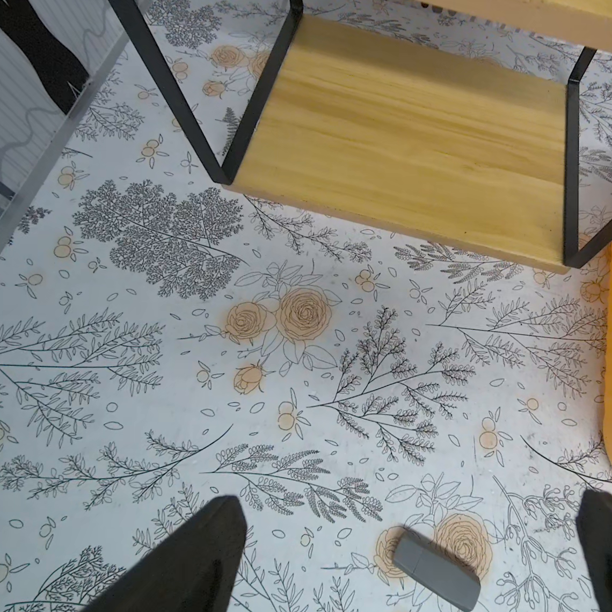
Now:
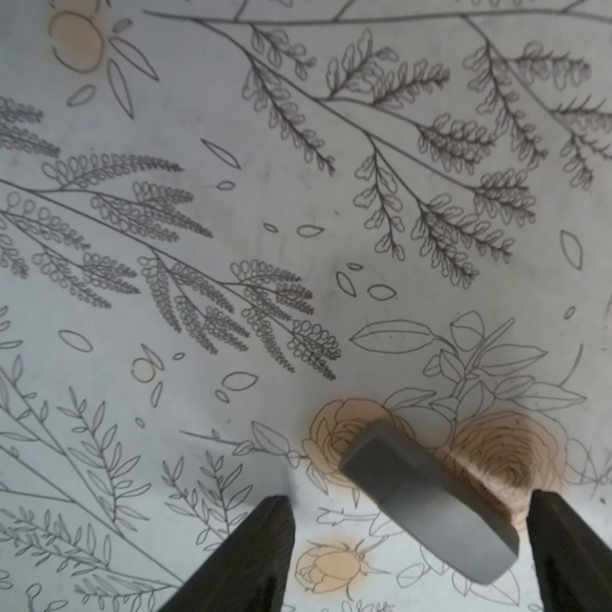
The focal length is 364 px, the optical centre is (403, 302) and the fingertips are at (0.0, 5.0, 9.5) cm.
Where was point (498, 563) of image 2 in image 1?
[474, 598]
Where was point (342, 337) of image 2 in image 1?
[382, 500]
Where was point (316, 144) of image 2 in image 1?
[361, 430]
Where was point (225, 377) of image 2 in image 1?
[338, 533]
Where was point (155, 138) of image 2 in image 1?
[310, 443]
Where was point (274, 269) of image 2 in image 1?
[353, 479]
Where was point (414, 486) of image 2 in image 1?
[426, 560]
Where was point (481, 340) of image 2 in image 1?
[434, 485]
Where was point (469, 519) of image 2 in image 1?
[452, 570]
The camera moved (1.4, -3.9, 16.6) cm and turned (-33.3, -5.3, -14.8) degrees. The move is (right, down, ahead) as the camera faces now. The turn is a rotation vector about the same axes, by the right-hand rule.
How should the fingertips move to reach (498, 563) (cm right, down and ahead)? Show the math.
Match in image 1: (474, 598)
Lens distortion: small
Corrected for the turn = (474, 598) rotated by (33.3, 5.3, 14.8) degrees = (452, 352)
Parallax in y = 352 − 563 = -211 px
Pixels from centre = 352 − 302 = 50 px
Depth = (focal length × move down − pixels from centre × move ahead) / parallax = (364 × (-3.9) − 50 × 16.6) / (-211) = (-1419.6 − 830) / (-211) = -2249.6 / (-211) = 10.7 cm
Right of the camera ≈ 2.8 cm
Down from the camera ≈ 7.2 cm
From the fingertips = (right, down, depth) − fingertips = (2.8, 7.2, 10.7) − (0.0, 5.0, 9.5) = (2.8, 2.2, 1.2) cm
Would the fingertips close on that exact spot? no
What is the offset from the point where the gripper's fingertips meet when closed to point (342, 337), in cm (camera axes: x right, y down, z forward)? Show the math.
Match in image 1: (382, 500)
Lens distortion: small, but non-square pixels can throw off triangulation
Estimated depth ≈ 8.9 cm
Right of the camera = (x − centre x) × depth / focal length = (342 − 403) × 8.9 / 364 = -1.5 cm
Down from the camera = (y − centre y) × depth / focal length = (337 − 302) × 8.9 / 364 = 0.9 cm
From the fingertips = (right, down, depth) − fingertips = (-1.5, 0.9, 8.9) − (0.0, 5.0, 9.5) = (-1.5, -4.1, -0.6) cm
Would the fingertips close on that exact spot? no
